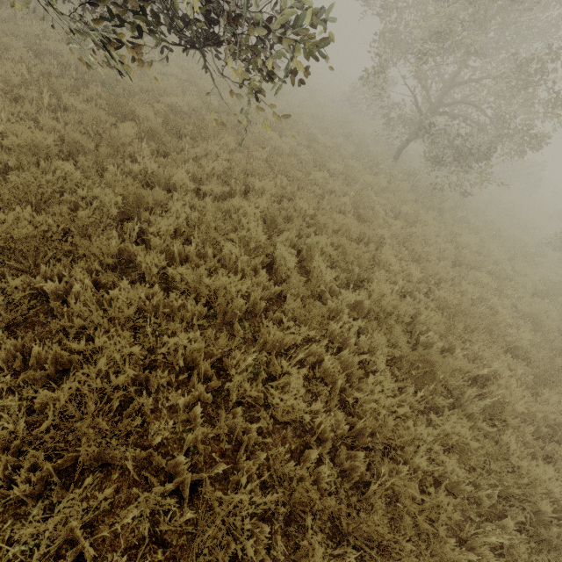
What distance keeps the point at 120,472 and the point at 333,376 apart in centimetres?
247

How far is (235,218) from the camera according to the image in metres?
5.29

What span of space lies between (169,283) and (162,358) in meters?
1.21

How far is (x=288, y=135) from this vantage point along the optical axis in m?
10.4

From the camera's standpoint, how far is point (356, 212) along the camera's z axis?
8031mm

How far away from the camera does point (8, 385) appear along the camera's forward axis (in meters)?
2.51

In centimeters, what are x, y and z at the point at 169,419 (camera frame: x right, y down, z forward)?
(-111, 139, 281)

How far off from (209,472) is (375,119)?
2509cm

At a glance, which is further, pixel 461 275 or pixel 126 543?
pixel 461 275

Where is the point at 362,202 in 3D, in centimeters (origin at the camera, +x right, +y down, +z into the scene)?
(228, -220, 788)

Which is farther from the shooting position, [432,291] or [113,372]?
[432,291]

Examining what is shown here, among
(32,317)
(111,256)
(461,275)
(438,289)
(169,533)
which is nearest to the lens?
(169,533)

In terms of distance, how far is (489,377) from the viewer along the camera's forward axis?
485cm

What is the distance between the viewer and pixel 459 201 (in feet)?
40.0

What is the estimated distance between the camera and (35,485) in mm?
2166

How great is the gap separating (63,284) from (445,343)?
5.74 metres

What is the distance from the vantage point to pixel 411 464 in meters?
3.16

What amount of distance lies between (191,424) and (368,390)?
2107 millimetres

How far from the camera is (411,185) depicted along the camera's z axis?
1193 cm

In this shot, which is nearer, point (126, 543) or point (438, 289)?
point (126, 543)

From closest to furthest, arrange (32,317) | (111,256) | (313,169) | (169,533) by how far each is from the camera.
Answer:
(169,533)
(32,317)
(111,256)
(313,169)

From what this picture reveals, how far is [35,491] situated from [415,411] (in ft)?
13.3

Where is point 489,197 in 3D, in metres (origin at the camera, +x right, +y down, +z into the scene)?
(12.32, -4.95, 16.59)
